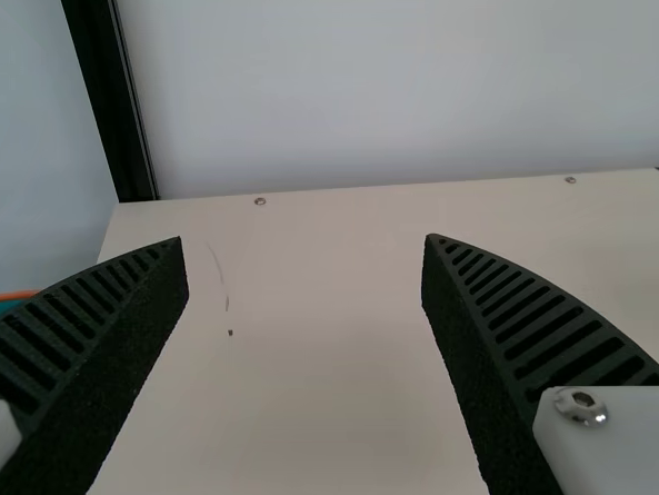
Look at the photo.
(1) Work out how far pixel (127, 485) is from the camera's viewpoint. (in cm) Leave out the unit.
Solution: 27.3
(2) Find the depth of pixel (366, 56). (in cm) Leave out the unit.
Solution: 51.5
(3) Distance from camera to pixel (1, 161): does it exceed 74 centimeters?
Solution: no
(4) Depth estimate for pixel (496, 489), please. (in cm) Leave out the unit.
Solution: 8.3
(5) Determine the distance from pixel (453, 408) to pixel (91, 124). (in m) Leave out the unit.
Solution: 0.491
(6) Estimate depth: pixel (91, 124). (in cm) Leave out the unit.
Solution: 50.4
